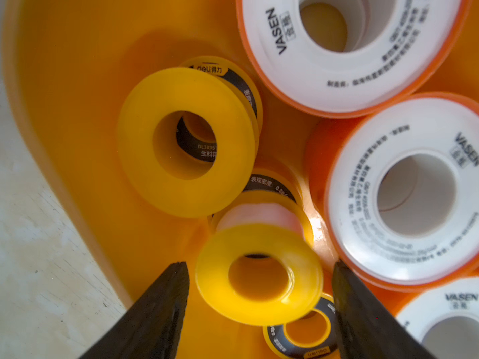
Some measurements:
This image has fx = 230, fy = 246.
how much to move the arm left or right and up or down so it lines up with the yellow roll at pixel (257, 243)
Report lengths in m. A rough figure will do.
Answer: Right by 0.00 meters, up by 0.02 meters.
